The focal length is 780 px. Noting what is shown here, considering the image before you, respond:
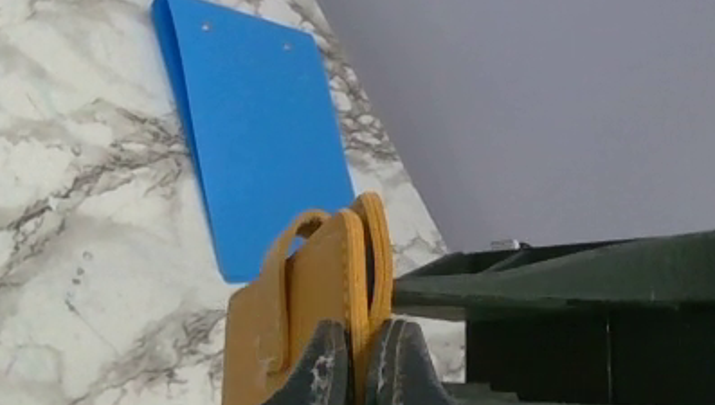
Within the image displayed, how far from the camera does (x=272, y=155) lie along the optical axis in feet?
2.04

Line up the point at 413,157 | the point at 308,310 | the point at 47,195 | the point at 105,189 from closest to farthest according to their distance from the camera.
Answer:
the point at 308,310 → the point at 47,195 → the point at 105,189 → the point at 413,157

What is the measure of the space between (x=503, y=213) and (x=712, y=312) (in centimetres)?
57.0

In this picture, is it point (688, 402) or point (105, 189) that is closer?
point (688, 402)

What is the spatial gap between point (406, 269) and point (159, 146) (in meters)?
0.25

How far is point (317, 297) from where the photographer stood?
159 millimetres

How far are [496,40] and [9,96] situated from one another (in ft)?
1.42

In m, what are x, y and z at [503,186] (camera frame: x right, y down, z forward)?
(0.145, -0.016, 0.766)

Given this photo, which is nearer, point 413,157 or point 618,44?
point 618,44

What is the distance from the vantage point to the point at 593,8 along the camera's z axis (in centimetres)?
68.3

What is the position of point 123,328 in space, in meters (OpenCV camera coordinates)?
(-0.138, 0.075, 0.468)

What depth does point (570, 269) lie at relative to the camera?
0.21 meters

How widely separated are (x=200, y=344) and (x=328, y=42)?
0.37 m

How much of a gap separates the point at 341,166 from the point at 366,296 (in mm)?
532

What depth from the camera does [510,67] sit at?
0.74 meters

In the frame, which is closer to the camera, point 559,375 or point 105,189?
point 559,375

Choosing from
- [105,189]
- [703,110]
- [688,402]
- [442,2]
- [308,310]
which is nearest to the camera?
[308,310]

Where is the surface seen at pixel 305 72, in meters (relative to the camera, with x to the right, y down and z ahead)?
(-0.044, -0.112, 0.688)

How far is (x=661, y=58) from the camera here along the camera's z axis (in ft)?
2.17

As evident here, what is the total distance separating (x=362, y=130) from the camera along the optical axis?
0.75m

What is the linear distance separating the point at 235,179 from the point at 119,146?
0.288ft

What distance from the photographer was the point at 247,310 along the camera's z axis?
19.6 centimetres

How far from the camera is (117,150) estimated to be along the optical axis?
0.53 m
